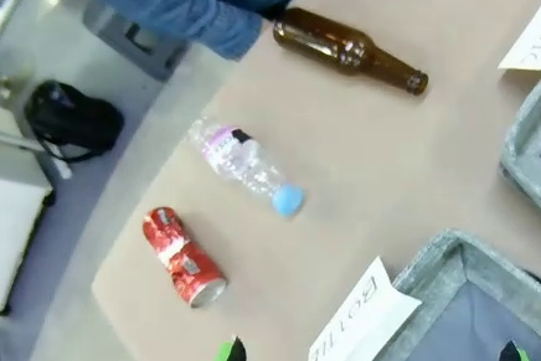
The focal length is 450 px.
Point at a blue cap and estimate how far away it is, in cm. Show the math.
Pixel: (289, 197)
Edge pixels: (277, 210), (300, 187)
Size in the image = sqrt((300 - 277)^2 + (210 - 187)^2) = 33 px
Real size: about 3.5 cm
Distance from the camera = focal length * real size / size in the image = 450 * 3.5 / 33 = 47.7 cm
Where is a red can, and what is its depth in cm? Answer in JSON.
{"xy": [197, 279], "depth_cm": 49.9}
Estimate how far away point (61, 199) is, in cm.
209.0
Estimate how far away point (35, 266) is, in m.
2.14
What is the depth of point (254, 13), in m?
0.63
